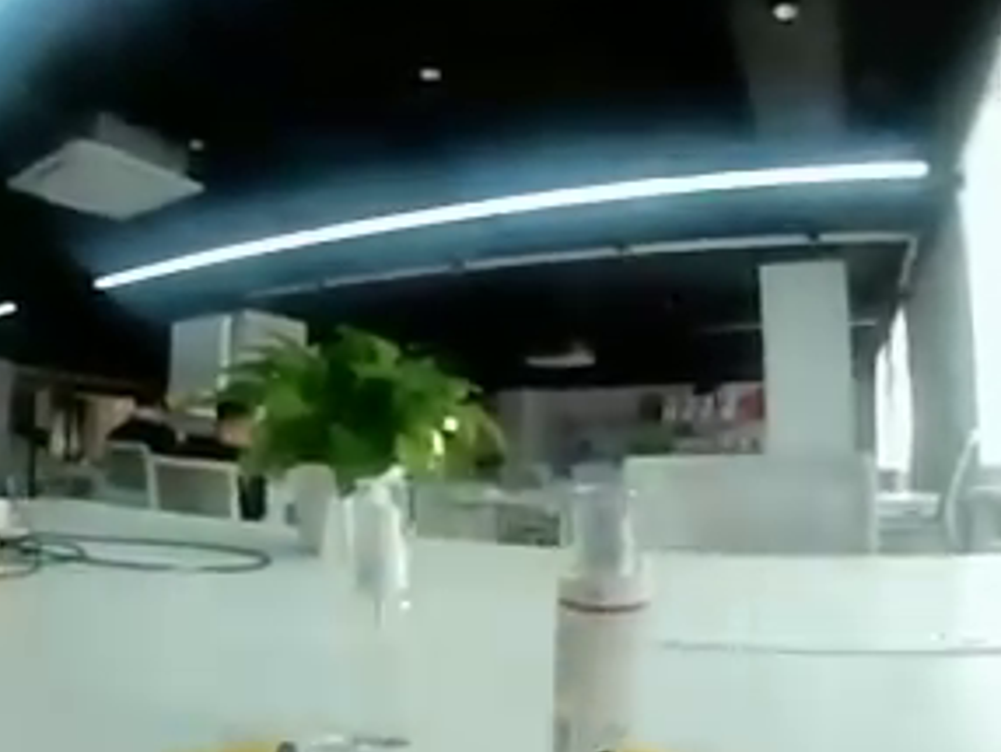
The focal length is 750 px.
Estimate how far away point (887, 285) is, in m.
5.05
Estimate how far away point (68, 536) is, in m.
1.00
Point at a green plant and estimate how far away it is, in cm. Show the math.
Location: (351, 403)
Endpoints: (257, 421), (475, 390)
Size in the image = √((475 − 257)² + (421 − 390)²) = 220 px
True size ≈ 30.1 cm
Depth = focal length × true size ÷ size in the image = 750 × 30.1 ÷ 220 = 102.6 cm
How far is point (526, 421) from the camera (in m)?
5.43
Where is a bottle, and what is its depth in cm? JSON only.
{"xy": [600, 589], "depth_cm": 25.0}
